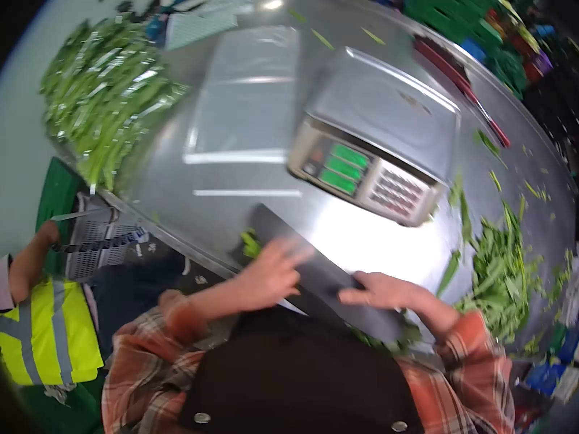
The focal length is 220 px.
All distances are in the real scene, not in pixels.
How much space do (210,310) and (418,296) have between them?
1.022 feet

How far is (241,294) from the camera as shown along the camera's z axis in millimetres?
327

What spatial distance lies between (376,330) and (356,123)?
39.1 centimetres

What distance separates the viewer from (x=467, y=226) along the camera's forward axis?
452 millimetres

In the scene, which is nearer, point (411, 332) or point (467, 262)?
point (411, 332)

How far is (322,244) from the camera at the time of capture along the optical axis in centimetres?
50.3

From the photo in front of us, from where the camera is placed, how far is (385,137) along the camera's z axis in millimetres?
391

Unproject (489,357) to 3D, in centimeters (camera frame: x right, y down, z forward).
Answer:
(27.1, 20.0, 16.5)

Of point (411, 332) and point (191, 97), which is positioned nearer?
point (411, 332)

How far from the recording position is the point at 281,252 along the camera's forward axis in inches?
14.40

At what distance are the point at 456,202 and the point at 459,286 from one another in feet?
0.756

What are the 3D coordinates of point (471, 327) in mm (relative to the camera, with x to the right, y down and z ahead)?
(262, 165, 213)

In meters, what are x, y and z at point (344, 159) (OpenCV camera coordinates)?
(0.110, -0.118, 0.435)

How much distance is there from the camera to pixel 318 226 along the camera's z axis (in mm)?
496

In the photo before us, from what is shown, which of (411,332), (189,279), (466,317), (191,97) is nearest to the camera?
(466,317)

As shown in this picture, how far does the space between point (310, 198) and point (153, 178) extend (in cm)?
41.1

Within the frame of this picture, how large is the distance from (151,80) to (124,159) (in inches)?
9.40

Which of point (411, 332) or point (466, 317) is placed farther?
point (411, 332)

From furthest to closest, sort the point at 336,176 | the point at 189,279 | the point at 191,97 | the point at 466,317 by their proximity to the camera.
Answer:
the point at 189,279
the point at 191,97
the point at 336,176
the point at 466,317

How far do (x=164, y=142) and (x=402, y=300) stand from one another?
0.646 m

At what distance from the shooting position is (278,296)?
348 mm

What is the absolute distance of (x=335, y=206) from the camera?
0.478 meters

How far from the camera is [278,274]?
33.0 cm
